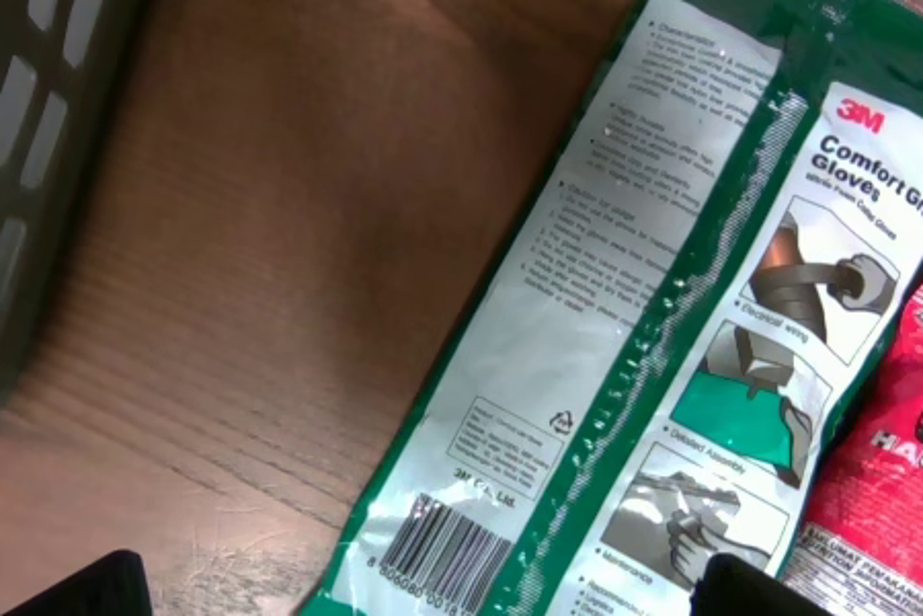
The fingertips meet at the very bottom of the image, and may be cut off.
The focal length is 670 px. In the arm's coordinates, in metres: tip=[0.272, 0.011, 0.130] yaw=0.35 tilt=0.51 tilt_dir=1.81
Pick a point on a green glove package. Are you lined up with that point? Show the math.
Green glove package: pixel (792, 128)
Spot straight below the gripper: (382, 478)
Gap right in the image: about 0.135 m
Gap up in the image: about 0.120 m
Image right, in the arm's axes = (cos(yaw), sin(yaw)) = (cos(0.35), sin(0.35)) = (0.939, 0.343)
Image up, in the arm's axes = (-sin(yaw), cos(yaw)) = (-0.343, 0.939)
Move = gap right * image right + gap up * image up = 0.135 * (0.939, 0.343) + 0.120 * (-0.343, 0.939) = (0.086, 0.159) m
New position = tip + move = (0.272, 0.011) + (0.086, 0.159) = (0.358, 0.170) m
Distance to move = sqrt(0.086^2 + 0.159^2) = 0.181 m
Lined up (within 0.02 m)? 0.181 >= 0.02, so no
